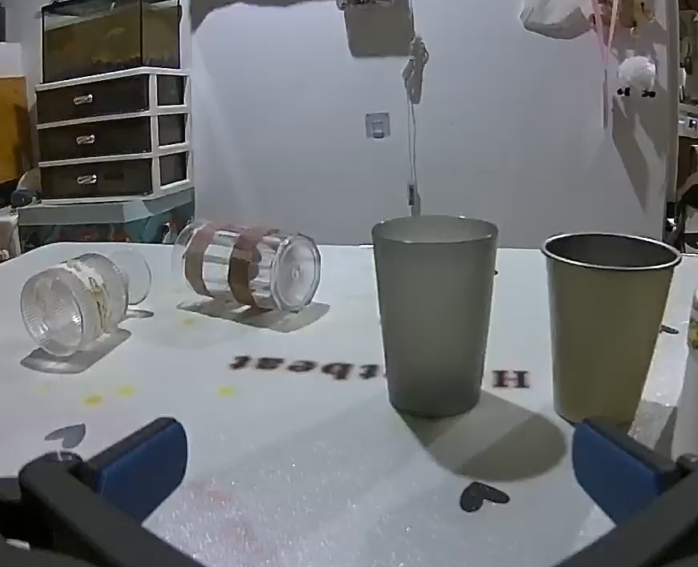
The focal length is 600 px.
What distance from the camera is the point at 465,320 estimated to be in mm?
343

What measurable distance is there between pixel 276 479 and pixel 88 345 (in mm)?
264

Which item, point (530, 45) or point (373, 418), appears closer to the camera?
point (373, 418)

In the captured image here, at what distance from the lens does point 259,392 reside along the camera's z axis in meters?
0.409

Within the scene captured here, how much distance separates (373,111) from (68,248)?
2.513 feet

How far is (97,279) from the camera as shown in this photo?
0.477m

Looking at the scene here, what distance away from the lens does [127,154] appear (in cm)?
125.9

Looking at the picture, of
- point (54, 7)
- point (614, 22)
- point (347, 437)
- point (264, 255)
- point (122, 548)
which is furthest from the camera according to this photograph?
point (54, 7)

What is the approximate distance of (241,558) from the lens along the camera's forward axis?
0.250m

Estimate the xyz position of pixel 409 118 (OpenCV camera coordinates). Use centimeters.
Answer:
(13.4, -37.5, 131.6)

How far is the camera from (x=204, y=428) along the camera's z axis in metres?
0.364

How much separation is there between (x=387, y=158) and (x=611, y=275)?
1102 mm

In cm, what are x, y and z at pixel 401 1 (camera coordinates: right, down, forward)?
(11.1, -63.4, 123.3)

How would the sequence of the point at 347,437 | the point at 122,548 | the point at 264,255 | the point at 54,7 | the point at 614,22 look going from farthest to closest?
1. the point at 54,7
2. the point at 614,22
3. the point at 264,255
4. the point at 347,437
5. the point at 122,548

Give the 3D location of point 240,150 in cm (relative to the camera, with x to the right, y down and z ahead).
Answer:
(-26.8, -32.7, 143.1)

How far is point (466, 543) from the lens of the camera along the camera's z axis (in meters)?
0.252

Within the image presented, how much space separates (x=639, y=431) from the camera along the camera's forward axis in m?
0.324

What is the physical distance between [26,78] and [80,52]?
0.395 meters

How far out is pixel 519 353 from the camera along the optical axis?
1.467 feet

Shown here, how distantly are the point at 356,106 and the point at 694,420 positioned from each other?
3.922 feet

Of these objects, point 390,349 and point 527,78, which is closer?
point 390,349

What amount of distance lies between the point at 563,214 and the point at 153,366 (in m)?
1.073

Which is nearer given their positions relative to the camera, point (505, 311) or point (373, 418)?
point (373, 418)
